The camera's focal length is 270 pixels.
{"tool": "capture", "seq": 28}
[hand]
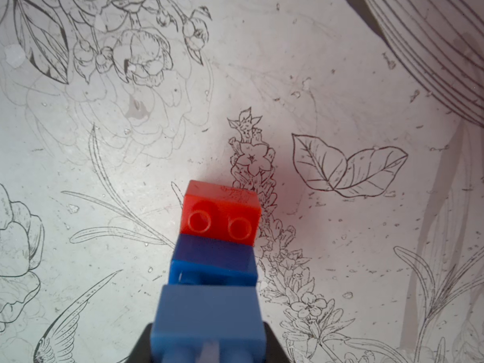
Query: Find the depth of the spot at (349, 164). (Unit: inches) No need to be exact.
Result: approximately 7 in
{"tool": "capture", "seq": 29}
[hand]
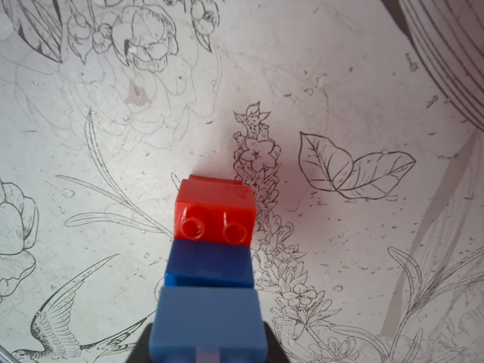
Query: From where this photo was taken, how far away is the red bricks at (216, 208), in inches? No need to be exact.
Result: approximately 4 in
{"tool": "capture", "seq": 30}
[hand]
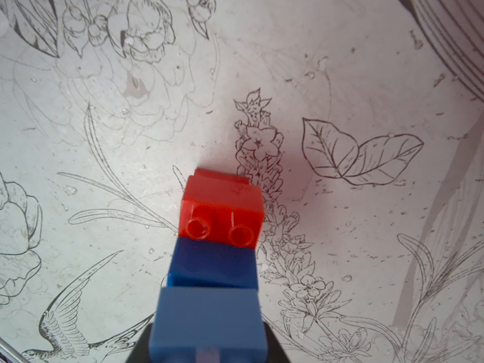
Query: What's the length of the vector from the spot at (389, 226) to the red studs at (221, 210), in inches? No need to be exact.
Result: approximately 5 in
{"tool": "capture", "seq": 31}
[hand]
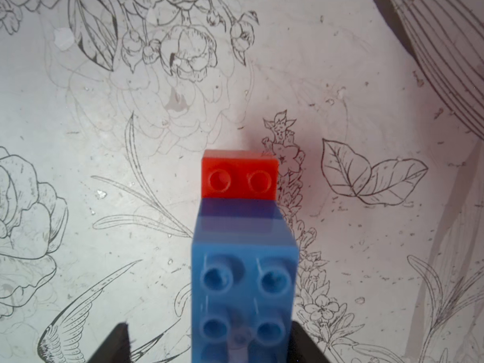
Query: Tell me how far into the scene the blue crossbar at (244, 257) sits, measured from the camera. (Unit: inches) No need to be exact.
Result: approximately 3 in
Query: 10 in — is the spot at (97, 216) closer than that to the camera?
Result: yes
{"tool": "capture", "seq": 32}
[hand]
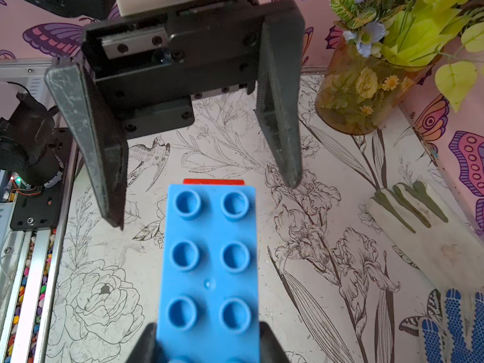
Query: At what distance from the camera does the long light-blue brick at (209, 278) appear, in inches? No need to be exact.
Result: approximately 3 in
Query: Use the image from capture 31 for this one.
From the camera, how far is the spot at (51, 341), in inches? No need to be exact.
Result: approximately 8 in
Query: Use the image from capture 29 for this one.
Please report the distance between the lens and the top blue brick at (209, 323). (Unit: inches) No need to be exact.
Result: approximately 3 in
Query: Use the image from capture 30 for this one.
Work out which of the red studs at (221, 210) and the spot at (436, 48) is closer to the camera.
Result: the red studs at (221, 210)
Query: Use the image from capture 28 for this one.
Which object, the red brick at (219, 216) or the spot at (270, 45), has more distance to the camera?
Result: the spot at (270, 45)
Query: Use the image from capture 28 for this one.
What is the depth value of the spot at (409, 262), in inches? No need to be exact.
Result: approximately 7 in
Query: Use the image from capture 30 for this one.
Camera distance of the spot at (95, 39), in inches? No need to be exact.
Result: approximately 5 in
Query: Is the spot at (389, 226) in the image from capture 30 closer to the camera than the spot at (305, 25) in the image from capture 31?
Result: no
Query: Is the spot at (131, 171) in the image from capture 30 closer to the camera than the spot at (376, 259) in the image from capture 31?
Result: yes
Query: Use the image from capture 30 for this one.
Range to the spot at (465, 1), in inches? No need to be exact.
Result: approximately 5 in
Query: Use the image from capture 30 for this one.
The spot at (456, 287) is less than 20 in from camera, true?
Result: yes
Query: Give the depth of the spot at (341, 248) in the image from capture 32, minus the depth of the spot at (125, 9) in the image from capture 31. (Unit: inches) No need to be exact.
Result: 13 in
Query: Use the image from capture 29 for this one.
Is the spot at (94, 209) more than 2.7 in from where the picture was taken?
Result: yes
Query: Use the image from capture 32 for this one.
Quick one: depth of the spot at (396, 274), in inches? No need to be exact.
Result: approximately 18 in
